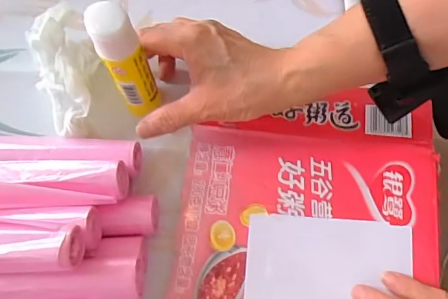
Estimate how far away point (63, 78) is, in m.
0.342
